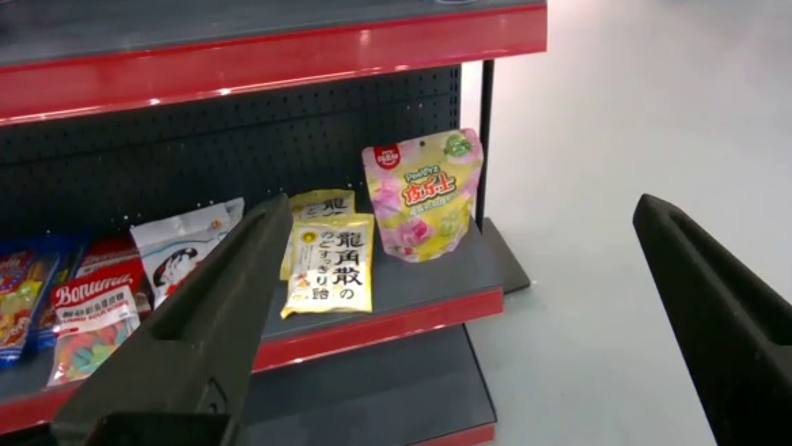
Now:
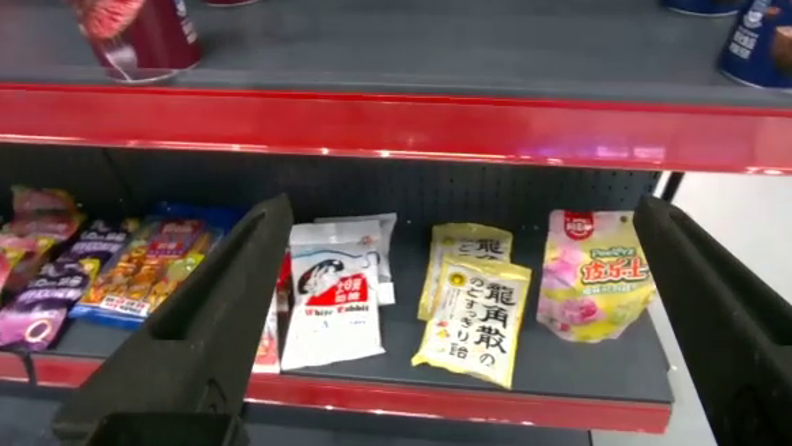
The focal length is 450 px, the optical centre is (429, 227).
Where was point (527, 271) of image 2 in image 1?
[370, 216]
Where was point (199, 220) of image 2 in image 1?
[27, 252]
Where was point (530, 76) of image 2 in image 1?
[274, 19]
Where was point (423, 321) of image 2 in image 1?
[285, 280]
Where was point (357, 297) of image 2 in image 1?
hidden
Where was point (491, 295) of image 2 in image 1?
[341, 243]
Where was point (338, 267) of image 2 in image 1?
[192, 253]
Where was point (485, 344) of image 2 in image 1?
[343, 282]
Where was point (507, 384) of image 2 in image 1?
[368, 308]
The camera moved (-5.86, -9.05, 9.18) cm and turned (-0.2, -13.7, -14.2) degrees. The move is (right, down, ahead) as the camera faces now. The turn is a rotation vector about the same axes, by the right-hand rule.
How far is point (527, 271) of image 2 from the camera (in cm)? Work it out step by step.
In image 1: (370, 216)
Lens distortion: small
Without the rotation = (370, 216) rotated by (0.2, 13.7, 14.2) degrees = (482, 214)
Parallax in y = 214 − 271 = -57 px
Pixels from centre = 214 − 227 = -13 px
Depth = (focal length × move down − pixels from centre × move ahead) / parallax = (450 × (-9.05) − (-13) × 9.18) / (-57) = (-4072.5 − (-119.34)) / (-57) = -3953.16 / (-57) = 69.4 cm
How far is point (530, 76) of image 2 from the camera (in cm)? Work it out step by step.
In image 1: (274, 19)
Lens distortion: small
Without the rotation = (274, 19) rotated by (0.2, 13.7, 14.2) degrees = (439, 7)
Parallax in x = 439 − 530 = -91 px
Pixels from centre = 439 − 429 = 10 px
Depth = (focal length × move right − pixels from centre × move ahead) / parallax = (450 × (-5.86) − 10 × 9.18) / (-91) = (-2637 − 91.8) / (-91) = -2728.8 / (-91) = 30.0 cm
